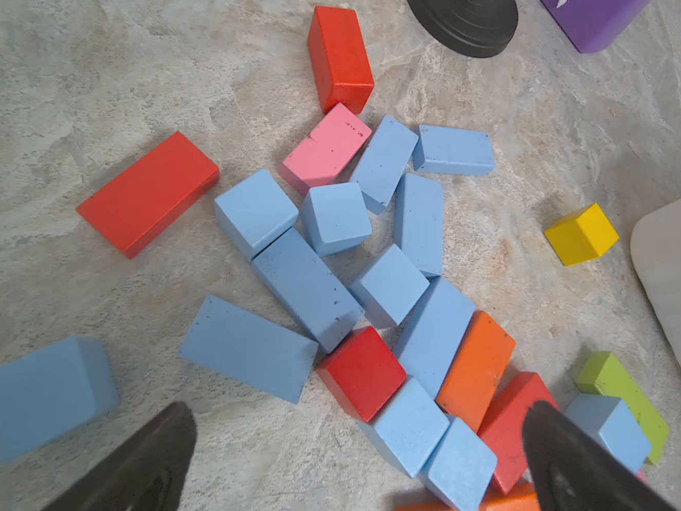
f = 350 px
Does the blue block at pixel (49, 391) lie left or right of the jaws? left
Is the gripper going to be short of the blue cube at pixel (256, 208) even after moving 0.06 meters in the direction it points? Yes.
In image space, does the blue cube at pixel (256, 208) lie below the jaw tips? No.
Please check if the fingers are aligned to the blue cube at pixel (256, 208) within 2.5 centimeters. No.
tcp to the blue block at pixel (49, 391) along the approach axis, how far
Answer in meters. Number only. 0.020
